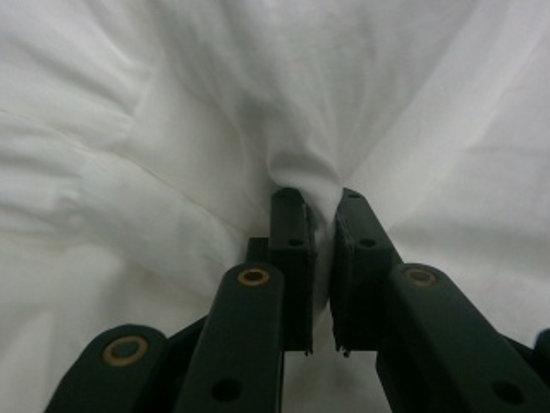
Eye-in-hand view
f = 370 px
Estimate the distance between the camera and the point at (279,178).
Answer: 11.6 centimetres or so.
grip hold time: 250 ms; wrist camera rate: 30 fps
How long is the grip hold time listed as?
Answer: The grip hold time is listed as 250 ms.
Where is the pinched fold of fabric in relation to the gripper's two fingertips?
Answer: The fold of fabric is between the two fingertips.
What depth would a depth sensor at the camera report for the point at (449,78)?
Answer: About 13.9 centimetres.
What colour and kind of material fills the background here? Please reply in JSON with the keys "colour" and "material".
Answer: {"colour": "white", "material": "fabric"}
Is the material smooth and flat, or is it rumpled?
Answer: Rumpled, with creases
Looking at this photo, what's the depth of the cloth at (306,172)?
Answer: I'd estimate 11.1 centimetres.
